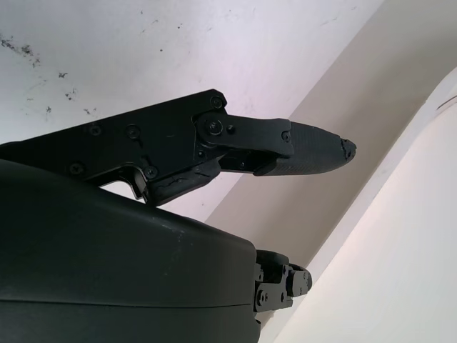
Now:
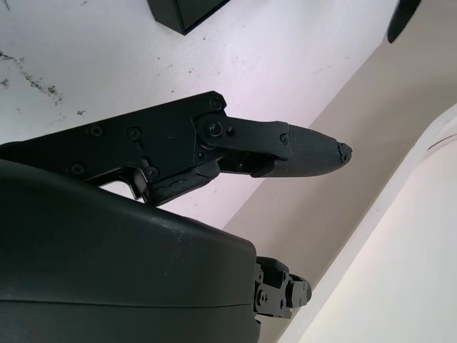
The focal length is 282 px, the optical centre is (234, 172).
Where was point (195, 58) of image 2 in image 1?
[183, 12]
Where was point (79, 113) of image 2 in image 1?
[61, 75]
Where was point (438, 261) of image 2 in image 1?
[442, 220]
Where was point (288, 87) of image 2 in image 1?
[289, 44]
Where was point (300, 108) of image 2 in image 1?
[303, 68]
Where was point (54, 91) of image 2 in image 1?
[29, 51]
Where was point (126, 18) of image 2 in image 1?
out of view
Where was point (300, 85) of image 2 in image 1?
[301, 41]
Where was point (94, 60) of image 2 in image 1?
[69, 15]
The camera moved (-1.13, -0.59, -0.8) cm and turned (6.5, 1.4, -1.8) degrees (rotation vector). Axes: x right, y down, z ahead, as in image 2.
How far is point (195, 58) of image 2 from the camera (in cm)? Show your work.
In image 1: (183, 12)
Lens distortion: small
Corrected for the turn = (183, 12) rotated by (-6.5, -1.4, 1.8) degrees = (183, 50)
Shift in x = 183 − 195 = -12 px
Pixels from centre = 183 − 234 = -51 px
Depth = (focal length × move right − pixels from centre × move ahead) ÷ shift = (282 × (-1.13) − (-51) × (-0.8)) ÷ (-12) = (-318.66 − 40.8) ÷ (-12) = -359.46 ÷ (-12) = 30.0 cm
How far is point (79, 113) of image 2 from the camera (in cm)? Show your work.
In image 1: (61, 75)
Lens distortion: small
Corrected for the turn = (61, 75) rotated by (-6.5, -1.4, 1.8) degrees = (60, 103)
Shift in x = 60 − 79 = -19 px
Pixels from centre = 60 − 234 = -174 px
Depth = (focal length × move right − pixels from centre × move ahead) ÷ shift = (282 × (-1.13) − (-174) × (-0.8)) ÷ (-19) = (-318.66 − 139.2) ÷ (-19) = -457.86 ÷ (-19) = 24.1 cm
